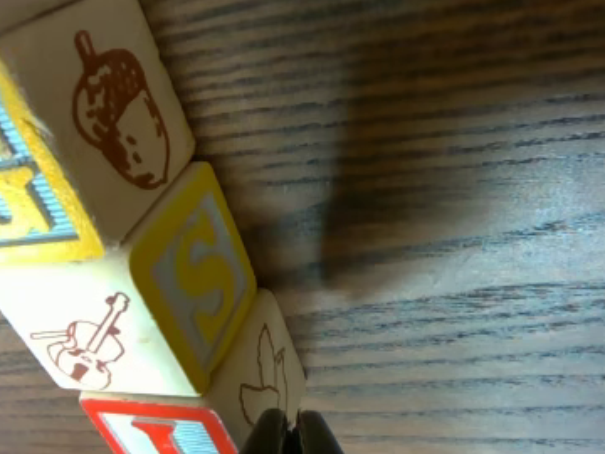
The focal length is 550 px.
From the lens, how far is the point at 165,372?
0.286 feet

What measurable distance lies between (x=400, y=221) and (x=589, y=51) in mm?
37

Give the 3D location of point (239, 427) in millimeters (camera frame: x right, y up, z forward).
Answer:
(-11, -36, 96)

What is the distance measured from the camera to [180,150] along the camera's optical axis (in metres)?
0.091

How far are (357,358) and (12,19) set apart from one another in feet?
0.289

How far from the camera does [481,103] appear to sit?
0.080m

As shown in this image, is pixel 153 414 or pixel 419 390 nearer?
pixel 153 414

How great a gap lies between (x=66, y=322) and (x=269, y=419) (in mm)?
36

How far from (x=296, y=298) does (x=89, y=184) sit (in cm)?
5.2

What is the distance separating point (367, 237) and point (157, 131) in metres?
0.040

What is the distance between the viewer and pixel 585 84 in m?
0.074

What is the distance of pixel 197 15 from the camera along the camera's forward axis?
0.083 m

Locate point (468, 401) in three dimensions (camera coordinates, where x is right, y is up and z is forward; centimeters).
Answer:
(3.5, -3.7, 11.5)

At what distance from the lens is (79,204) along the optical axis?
0.072 m

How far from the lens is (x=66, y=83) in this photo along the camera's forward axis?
0.230 ft

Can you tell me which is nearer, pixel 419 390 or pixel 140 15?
pixel 140 15

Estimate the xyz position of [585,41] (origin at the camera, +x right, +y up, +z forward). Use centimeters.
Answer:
(3.7, 2.4, 7.2)

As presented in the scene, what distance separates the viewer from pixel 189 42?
86 millimetres

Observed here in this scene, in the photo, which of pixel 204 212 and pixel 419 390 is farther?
pixel 419 390

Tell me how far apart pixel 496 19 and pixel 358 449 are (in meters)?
0.105

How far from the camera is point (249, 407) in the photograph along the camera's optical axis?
10.0 cm
